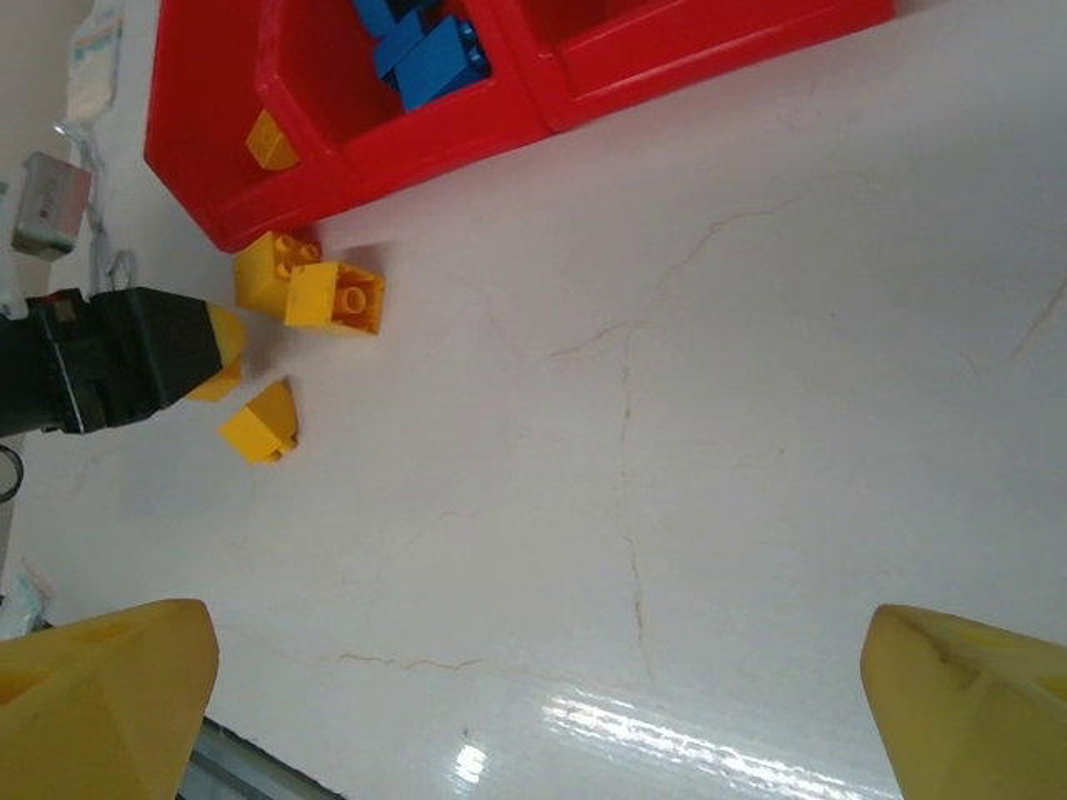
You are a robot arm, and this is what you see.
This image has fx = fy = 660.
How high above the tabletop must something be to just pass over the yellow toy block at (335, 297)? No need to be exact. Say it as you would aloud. three centimetres
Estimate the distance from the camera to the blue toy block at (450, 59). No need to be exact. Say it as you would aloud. twenty-nine centimetres
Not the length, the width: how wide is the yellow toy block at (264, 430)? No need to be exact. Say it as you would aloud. four centimetres
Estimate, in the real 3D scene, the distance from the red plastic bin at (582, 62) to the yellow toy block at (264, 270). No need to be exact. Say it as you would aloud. twenty-one centimetres
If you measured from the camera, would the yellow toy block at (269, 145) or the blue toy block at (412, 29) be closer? the blue toy block
